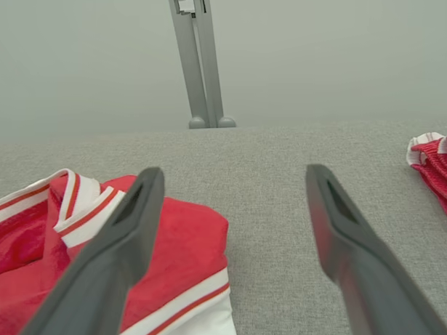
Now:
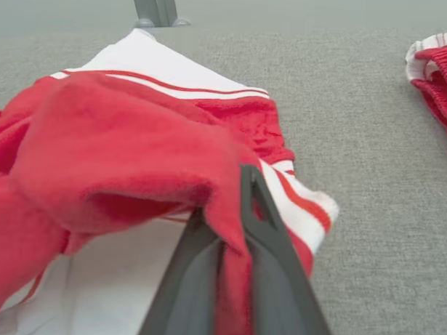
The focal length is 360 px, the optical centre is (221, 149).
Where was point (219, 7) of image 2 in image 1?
[257, 107]
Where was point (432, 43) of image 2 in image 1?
[424, 139]
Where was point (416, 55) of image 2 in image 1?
[412, 148]
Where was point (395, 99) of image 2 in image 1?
[401, 178]
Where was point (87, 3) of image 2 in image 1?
[151, 105]
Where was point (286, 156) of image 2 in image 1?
hidden
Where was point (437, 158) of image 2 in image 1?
[432, 216]
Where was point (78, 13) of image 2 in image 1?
[142, 113]
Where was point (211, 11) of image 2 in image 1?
[250, 110]
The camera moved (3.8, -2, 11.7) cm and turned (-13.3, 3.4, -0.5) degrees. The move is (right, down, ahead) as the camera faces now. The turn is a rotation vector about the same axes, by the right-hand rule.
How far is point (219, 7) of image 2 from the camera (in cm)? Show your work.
In image 1: (257, 107)
Lens distortion: small
Without the rotation = (257, 107) rotated by (13.3, -3.4, 0.5) degrees = (238, 19)
Parallax in x = 238 - 219 = 19 px
Pixels from centre = 238 - 221 = 17 px
Depth = (focal length * move right - pixels from centre * move ahead) / parallax = (360 * 3.8 - 17 * 11.7) / 19 = (1368 - 198.9) / 19 = 1169.1 / 19 = 61.5 cm
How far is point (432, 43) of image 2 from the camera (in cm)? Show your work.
In image 1: (424, 139)
Lens distortion: small
Without the rotation = (424, 139) rotated by (13.3, -3.4, 0.5) degrees = (403, 57)
Parallax in x = 403 - 432 = -29 px
Pixels from centre = 403 - 221 = 182 px
Depth = (focal length * move right - pixels from centre * move ahead) / parallax = (360 * 3.8 - 182 * 11.7) / (-29) = (1368 - 2129.4) / (-29) = -761.4 / (-29) = 26.3 cm
